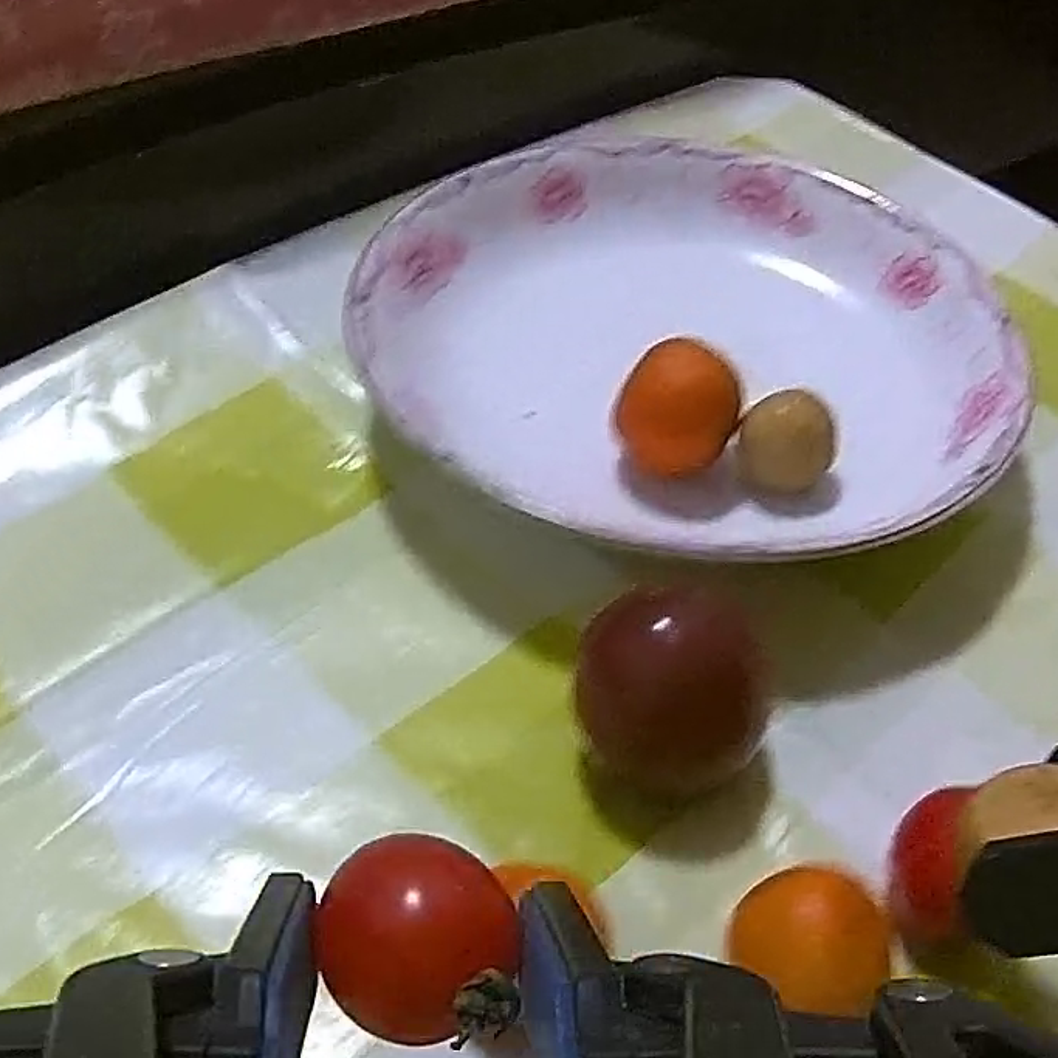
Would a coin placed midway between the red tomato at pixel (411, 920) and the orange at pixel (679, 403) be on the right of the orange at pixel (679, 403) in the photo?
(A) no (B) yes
(A)
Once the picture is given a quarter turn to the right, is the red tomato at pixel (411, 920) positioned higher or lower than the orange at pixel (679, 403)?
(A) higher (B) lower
(A)
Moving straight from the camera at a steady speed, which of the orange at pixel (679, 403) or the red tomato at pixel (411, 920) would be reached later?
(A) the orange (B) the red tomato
(A)
